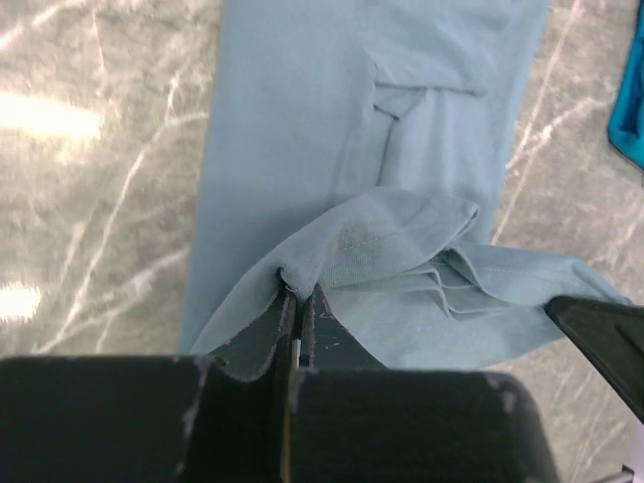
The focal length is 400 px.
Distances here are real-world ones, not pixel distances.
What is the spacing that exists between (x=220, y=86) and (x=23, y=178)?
0.12m

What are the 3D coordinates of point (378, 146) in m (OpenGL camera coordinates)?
(0.043, 0.072, -0.292)

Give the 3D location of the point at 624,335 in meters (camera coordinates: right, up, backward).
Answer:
(0.165, -0.050, -0.211)

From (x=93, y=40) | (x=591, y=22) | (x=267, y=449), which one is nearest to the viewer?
(x=267, y=449)

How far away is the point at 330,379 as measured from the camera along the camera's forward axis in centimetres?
3.3

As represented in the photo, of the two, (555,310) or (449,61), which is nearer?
(555,310)

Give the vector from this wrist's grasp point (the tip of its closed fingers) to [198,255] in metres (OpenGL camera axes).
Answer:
(-0.069, 0.011, -0.094)

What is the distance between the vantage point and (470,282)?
0.651 ft

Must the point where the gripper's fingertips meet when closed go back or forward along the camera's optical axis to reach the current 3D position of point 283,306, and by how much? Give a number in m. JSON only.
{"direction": "back", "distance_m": 0.035}

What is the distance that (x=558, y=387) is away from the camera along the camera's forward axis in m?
0.47

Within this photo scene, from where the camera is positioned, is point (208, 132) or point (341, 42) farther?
point (341, 42)

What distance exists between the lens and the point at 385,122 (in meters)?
0.29

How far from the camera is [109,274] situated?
22.1 cm

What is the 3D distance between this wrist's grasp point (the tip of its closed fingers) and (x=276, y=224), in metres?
0.12

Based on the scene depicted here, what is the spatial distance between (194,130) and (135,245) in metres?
0.07

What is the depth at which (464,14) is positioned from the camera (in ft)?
1.01

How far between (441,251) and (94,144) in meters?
0.19

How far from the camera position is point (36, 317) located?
0.683 feet

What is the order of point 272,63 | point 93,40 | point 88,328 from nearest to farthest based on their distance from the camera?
point 93,40
point 88,328
point 272,63

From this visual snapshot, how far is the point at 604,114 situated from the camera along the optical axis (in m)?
0.42

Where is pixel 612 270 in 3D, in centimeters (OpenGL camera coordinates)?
(36.4, -3.3, -48.6)

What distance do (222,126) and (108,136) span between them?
0.06 meters

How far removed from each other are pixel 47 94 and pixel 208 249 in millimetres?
115

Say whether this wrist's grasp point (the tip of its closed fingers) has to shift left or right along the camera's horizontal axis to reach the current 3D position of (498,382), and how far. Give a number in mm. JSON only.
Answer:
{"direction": "right", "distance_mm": 21}

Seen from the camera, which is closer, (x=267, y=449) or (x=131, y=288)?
(x=267, y=449)

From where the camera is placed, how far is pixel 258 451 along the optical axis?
6.1cm

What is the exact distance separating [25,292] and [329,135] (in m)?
0.20
